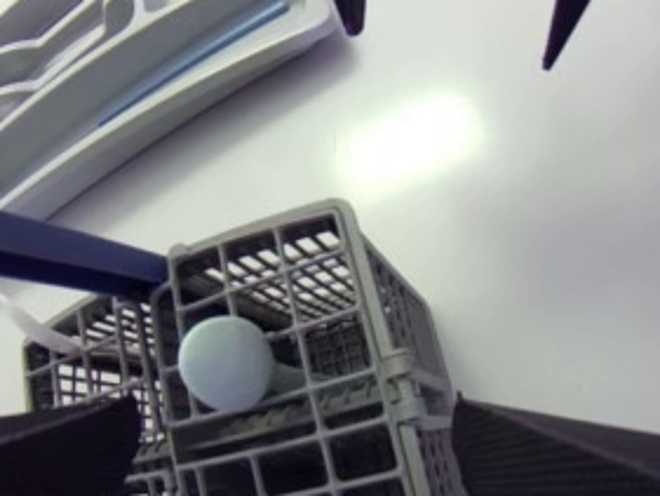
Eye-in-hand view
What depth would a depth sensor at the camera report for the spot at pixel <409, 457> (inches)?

4.9

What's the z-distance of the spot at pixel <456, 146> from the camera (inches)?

10.8

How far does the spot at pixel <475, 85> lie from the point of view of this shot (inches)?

11.1

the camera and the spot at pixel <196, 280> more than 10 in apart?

no

